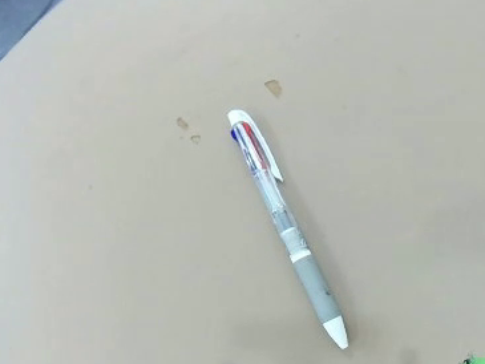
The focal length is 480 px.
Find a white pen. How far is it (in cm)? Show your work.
Pixel: (287, 227)
Endpoints: (236, 111), (346, 347)
Apparent size = √((346 − 236)² + (347 − 111)²) = 260 px
Real size ≈ 14.2 cm
Depth = focal length × real size ÷ apparent size = 480 × 14.2 ÷ 260 = 26.2 cm
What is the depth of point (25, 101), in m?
0.299
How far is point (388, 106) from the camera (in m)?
0.253
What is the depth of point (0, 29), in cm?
141.4
